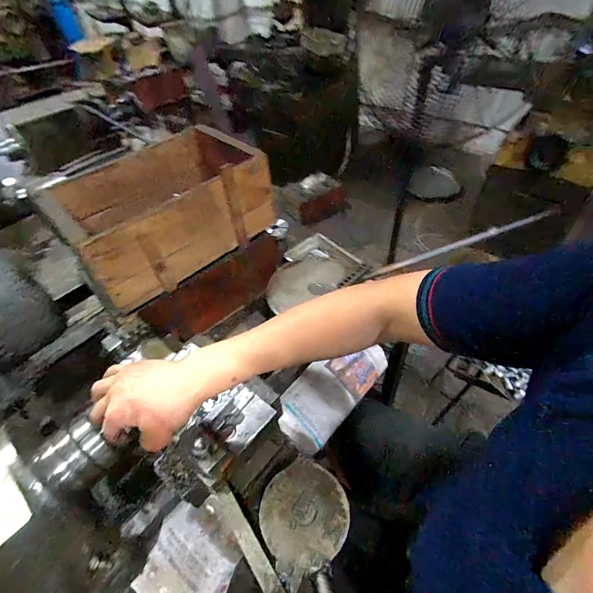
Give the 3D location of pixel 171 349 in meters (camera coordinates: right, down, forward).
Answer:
(-0.210, 0.089, 0.585)

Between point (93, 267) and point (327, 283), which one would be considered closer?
point (93, 267)

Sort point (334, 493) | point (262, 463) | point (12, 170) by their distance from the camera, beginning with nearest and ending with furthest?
point (334, 493)
point (262, 463)
point (12, 170)

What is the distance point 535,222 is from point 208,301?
0.79 m

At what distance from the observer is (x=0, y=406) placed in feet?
1.70

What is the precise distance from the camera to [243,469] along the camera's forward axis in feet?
1.43

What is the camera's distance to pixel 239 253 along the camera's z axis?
718 mm

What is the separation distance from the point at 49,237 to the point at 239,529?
3.523ft

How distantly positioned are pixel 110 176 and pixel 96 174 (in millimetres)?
26

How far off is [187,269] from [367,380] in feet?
1.34

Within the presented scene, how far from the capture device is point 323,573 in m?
0.36

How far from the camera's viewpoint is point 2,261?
0.59 metres

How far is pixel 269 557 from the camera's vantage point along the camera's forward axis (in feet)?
1.21

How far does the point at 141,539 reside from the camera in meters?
0.43

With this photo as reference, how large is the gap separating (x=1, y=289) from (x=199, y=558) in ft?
1.70

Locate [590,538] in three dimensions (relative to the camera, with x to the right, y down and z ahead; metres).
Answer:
(0.151, 0.124, 0.176)

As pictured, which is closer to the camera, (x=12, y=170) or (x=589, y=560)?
(x=589, y=560)

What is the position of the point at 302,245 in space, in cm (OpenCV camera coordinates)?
(1.8, -14.0, 95.1)

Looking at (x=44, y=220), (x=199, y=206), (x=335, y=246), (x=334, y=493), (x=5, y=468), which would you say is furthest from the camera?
(x=44, y=220)

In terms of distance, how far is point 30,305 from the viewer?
59.8cm

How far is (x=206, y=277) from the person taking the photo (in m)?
0.70

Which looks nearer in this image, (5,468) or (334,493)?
(5,468)

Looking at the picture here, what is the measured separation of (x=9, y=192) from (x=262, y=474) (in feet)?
3.64
